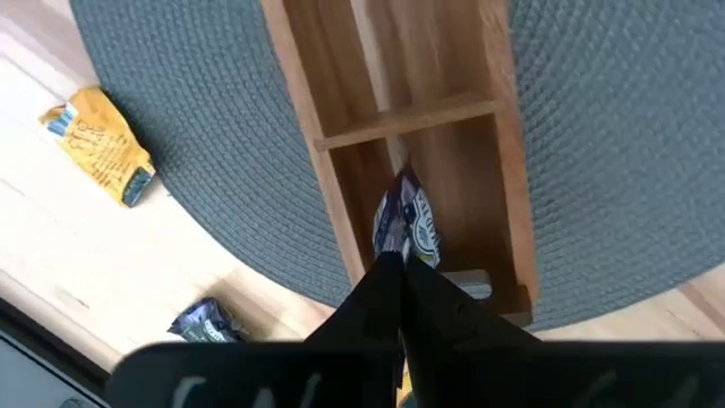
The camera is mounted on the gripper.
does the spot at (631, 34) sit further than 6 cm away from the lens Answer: Yes
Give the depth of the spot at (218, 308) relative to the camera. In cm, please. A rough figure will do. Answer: 25 cm
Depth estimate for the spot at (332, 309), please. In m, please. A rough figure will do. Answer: 0.24 m
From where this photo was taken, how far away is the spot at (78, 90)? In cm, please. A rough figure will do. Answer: 22 cm
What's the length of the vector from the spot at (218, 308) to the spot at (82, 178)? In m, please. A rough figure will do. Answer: 0.13 m
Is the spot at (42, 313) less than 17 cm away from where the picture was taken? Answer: No
